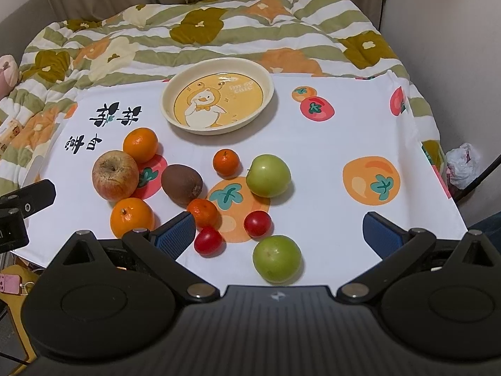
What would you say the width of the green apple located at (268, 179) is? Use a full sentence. For the green apple located at (268, 179), the width is 52 millimeters.
